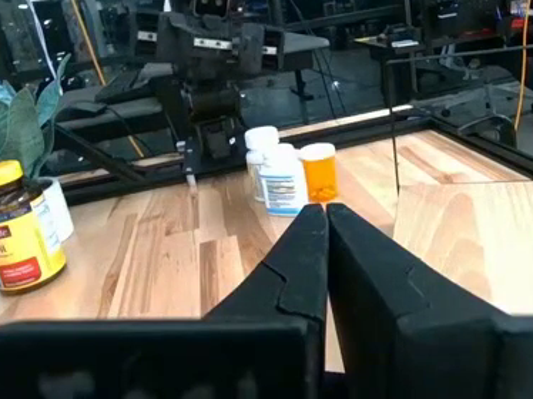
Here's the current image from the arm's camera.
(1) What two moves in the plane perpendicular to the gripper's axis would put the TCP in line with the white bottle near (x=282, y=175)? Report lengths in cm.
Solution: 1.6 to the left, 17.4 down
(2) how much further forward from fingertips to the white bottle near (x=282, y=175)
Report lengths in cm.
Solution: 40.7
